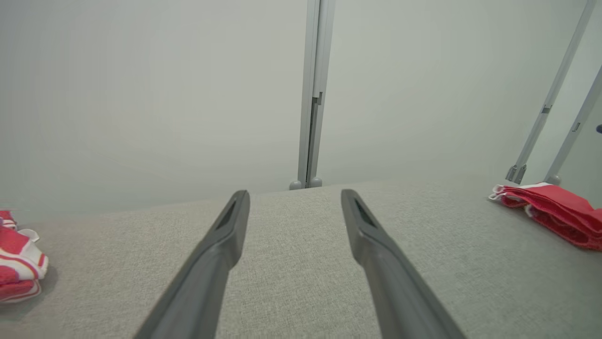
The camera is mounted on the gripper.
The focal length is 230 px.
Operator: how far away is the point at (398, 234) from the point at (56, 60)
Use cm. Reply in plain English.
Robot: A string stretched from the point at (56, 60) to the point at (398, 234) would measure 69.4 centimetres.
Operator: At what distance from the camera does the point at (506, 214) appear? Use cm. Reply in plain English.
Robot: Relative to the camera, the point at (506, 214) sits at a depth of 36.1 centimetres.
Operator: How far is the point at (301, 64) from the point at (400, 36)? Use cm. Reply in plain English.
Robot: Straight-line distance, the point at (301, 64) to the point at (400, 36): 30.1 centimetres.
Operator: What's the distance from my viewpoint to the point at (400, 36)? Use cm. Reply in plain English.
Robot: The camera's distance to the point at (400, 36) comes out to 64.5 centimetres.
